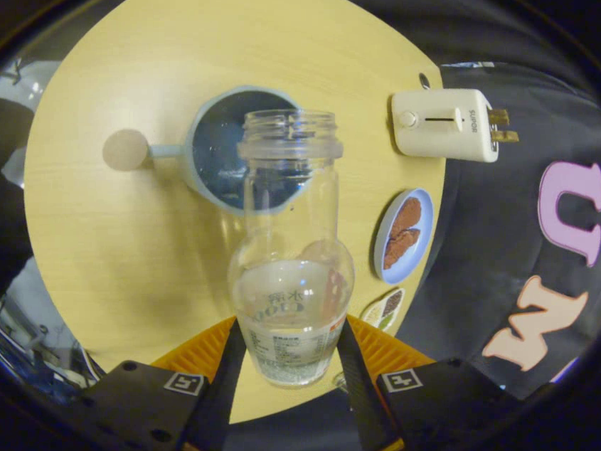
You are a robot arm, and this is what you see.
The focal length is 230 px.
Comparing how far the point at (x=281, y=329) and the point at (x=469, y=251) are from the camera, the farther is the point at (x=469, y=251).
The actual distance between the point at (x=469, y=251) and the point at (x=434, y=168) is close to 366 mm.
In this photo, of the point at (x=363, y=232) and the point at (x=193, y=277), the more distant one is the point at (x=363, y=232).
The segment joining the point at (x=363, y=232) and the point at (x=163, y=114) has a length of 336 mm.
